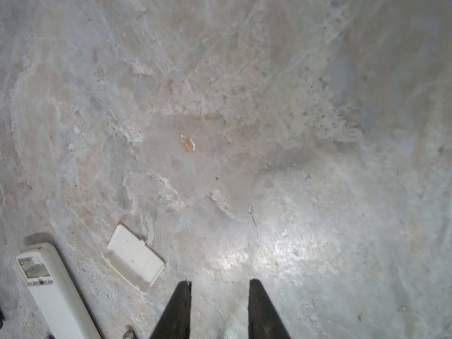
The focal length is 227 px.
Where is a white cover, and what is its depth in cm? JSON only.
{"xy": [133, 260], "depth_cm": 19.0}
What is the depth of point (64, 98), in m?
0.168
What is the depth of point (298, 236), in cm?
13.5
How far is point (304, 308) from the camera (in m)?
0.148
